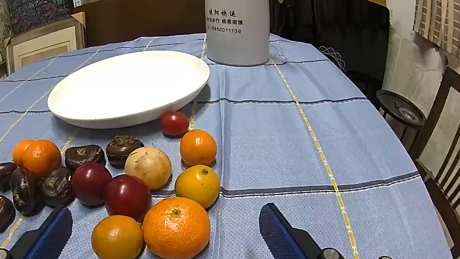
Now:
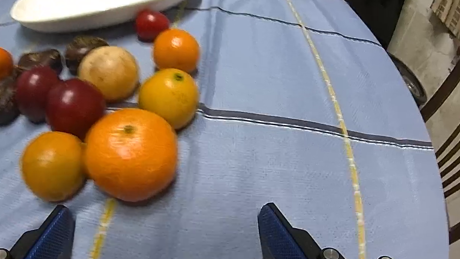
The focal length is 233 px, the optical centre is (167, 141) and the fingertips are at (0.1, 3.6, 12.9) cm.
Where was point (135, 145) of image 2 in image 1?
[182, 222]
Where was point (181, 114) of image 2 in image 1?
[209, 198]
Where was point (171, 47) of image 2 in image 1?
[195, 146]
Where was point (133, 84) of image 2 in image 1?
[168, 176]
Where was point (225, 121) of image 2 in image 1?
[240, 198]
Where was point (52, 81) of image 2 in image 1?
[105, 176]
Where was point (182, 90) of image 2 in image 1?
[208, 181]
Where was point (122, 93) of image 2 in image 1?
[161, 184]
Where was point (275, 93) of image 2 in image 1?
[277, 167]
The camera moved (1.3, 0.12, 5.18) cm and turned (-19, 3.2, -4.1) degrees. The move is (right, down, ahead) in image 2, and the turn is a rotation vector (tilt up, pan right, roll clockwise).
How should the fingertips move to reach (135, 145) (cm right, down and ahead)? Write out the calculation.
In image 1: (182, 222)
Lens distortion: small
Without the rotation = (182, 222) rotated by (19, -3.2, 4.1) degrees = (166, 142)
Disparity in x = 166 - 135 = 31 px
Pixels from centre = 166 - 167 = -1 px
Depth = (focal length · move right - pixels from centre · move ahead) / disparity = (233 · 1.3 - (-1) · 5.18) / 31 = (302.9 - (-5.18)) / 31 = 308.08 / 31 = 9.9 cm
Right of the camera = (x - centre x) · depth / focal length = (135 - 167) · 9.9 / 233 = -1.4 cm
Down from the camera = (y - centre y) · depth / focal length = (145 - 141) · 9.9 / 233 = 0.2 cm
From the fingertips = (right, down, depth) - fingertips = (-1.4, 0.2, 9.9) - (0.1, 3.6, 12.9) = (-1.5, -3.4, -3.0) cm
Between the fingers? no
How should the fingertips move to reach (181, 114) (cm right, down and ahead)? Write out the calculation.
In image 1: (209, 198)
Lens distortion: too large to triangulate
Depth by eye ≈ 12.8 cm
Right of the camera = (x - centre x) · depth / focal length = (181 - 167) · 12.8 / 233 = 0.8 cm
Down from the camera = (y - centre y) · depth / focal length = (114 - 141) · 12.8 / 233 = -1.5 cm
From the fingertips = (right, down, depth) - fingertips = (0.8, -1.5, 12.8) - (0.1, 3.6, 12.9) = (0.7, -5.1, -0.1) cm
Between the fingers? no
